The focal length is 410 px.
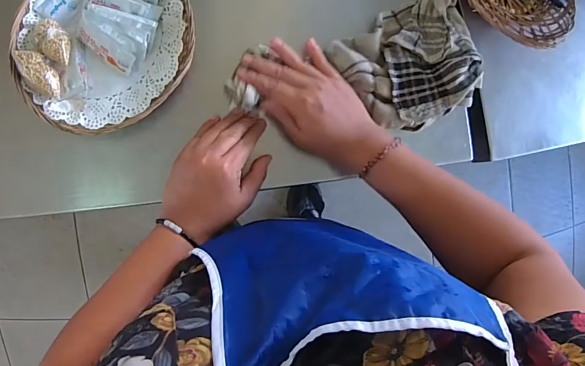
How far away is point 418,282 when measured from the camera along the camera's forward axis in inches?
9.20

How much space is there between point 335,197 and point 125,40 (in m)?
1.005

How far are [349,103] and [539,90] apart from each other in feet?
1.086

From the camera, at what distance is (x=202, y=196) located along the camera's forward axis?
14.97 inches

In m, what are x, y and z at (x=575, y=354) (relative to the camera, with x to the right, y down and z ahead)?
(0.168, 0.107, 0.183)

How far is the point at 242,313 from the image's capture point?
0.843ft

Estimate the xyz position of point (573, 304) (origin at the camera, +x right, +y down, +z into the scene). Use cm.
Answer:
(23.6, 10.7, 27.1)

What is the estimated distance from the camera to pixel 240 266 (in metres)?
0.310

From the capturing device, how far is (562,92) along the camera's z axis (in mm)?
523

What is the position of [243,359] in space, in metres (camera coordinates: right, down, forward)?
(-0.029, 0.106, 0.225)

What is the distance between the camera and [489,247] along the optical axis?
33.5 cm

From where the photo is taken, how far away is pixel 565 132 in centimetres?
52.3

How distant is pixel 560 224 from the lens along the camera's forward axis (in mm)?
1529

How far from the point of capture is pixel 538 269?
30.6cm

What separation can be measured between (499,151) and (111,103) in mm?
484
